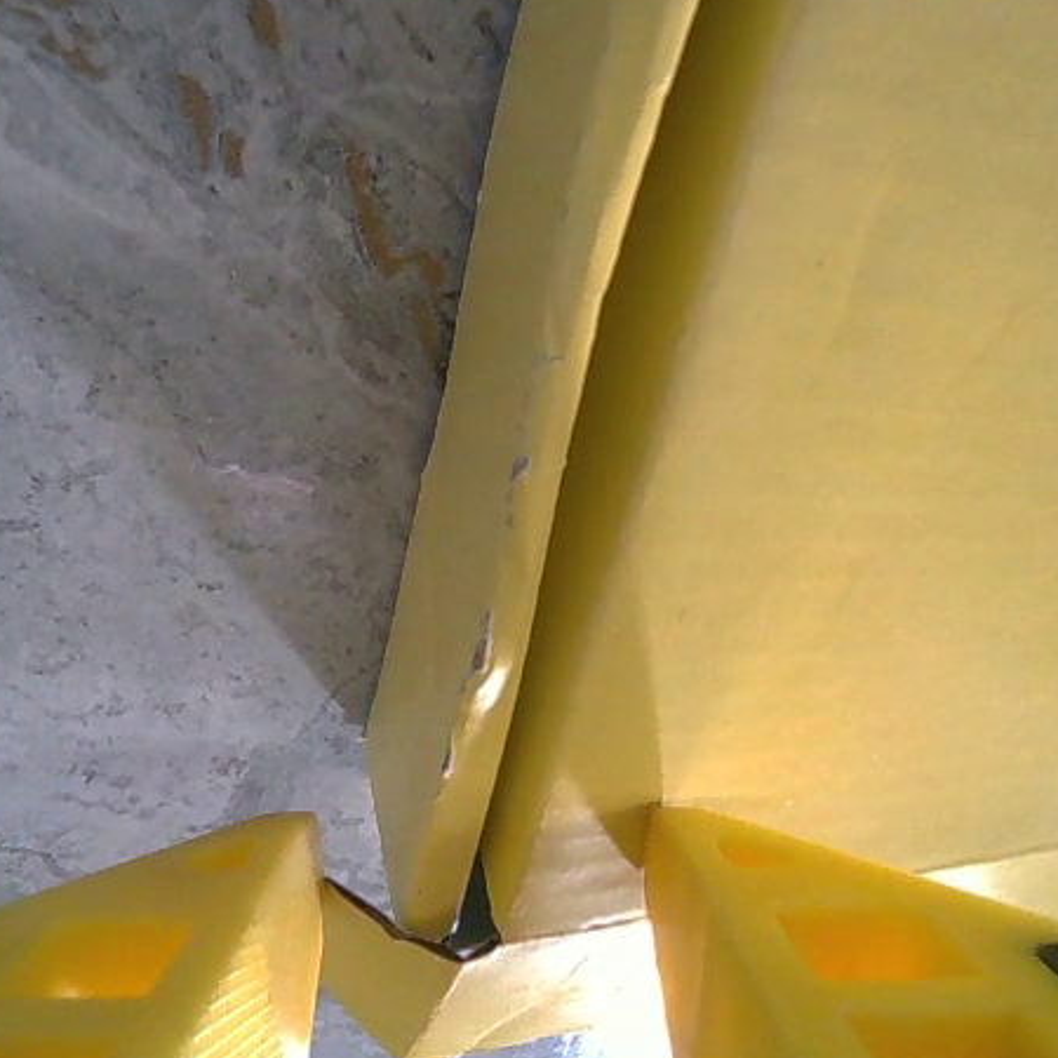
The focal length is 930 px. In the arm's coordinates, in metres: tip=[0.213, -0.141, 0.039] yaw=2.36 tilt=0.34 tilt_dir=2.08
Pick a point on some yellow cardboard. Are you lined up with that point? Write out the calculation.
Yellow cardboard: pixel (875, 586)
Going straight down, the gripper lands at: (480, 858)
Error right in the image ≈ 0.043 m
Error up in the image ≈ 0.024 m
Image right, in the arm's axes = (cos(yaw), sin(yaw)) = (cos(2.36), sin(2.36)) = (-0.710, 0.704)
Image up, in the arm's axes = (-sin(yaw), cos(yaw)) = (-0.704, -0.710)
Move = error right × image right + error up × image up = 0.043 × (-0.710, 0.704) + 0.024 × (-0.704, -0.710) = (-0.047, 0.013) m
Goal = tip + move = (0.213, -0.141) + (-0.047, 0.013) = (0.166, -0.128) m
Length of the move = √((-0.047)² + 0.013²) = 0.049 m
Lined up (within 0.02 m)? 0.049 ≥ 0.02, so no
